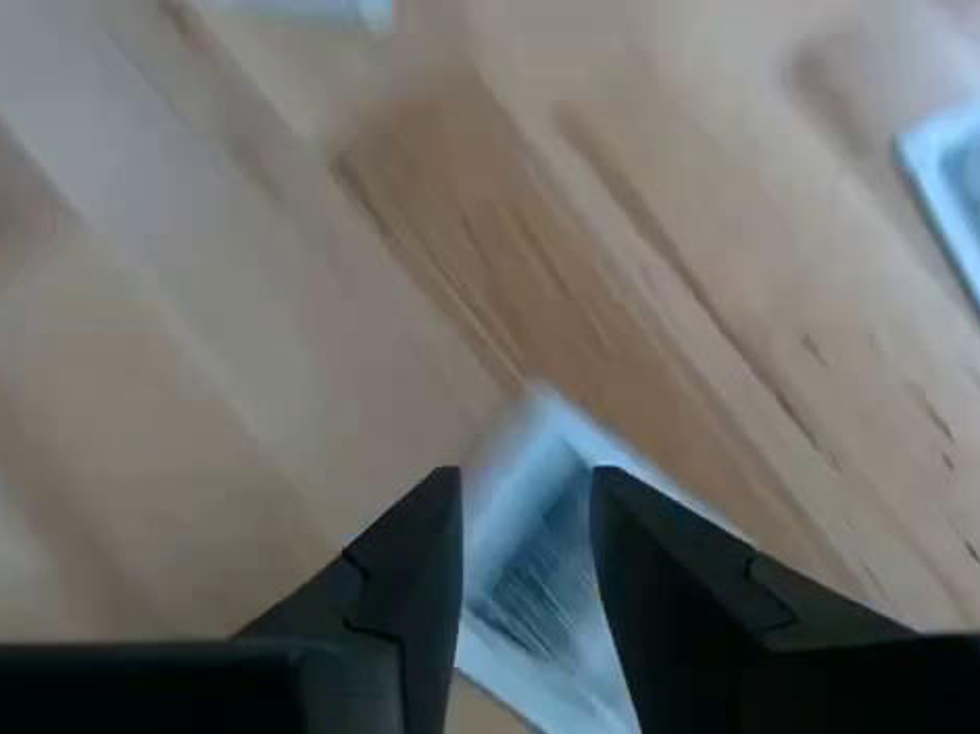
Q1. Approach-axis distance from fingertips to the white square packet at <526, 547>, please. Give it in cm. Roughly is fine.
A1. 1 centimeter

